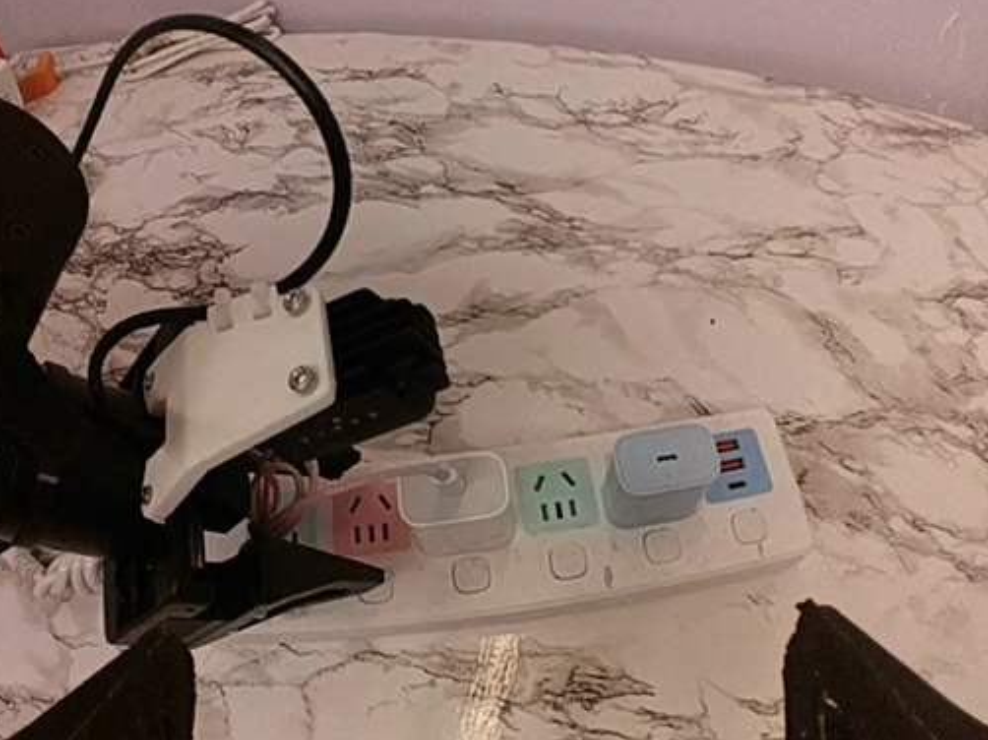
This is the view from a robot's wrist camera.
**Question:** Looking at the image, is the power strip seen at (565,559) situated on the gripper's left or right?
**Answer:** Right.

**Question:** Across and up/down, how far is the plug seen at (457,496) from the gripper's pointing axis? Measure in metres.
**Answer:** 0.007m left, 0.081m down.

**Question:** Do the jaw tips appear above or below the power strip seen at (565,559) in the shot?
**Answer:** Below.

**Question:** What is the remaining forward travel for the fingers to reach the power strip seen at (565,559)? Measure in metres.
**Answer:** 0.145m.

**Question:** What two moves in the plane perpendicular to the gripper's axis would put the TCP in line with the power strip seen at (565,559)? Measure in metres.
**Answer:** 0.039m right, 0.123m down.

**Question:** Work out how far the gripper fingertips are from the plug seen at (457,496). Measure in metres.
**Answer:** 0.162m.

